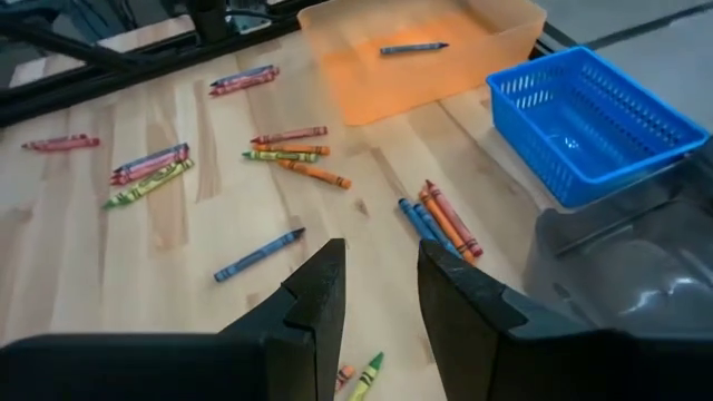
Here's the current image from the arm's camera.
> If the orange wax crayon seen at (303,168) were nudged slightly leftward in the image, would it get farther sideways from the red crayon seen at (437,194)?
yes
> If the arm is centered on the orange wax crayon seen at (303,168) and needs to be centered on the red crayon seen at (437,194), does it move left or right in the camera view?
right
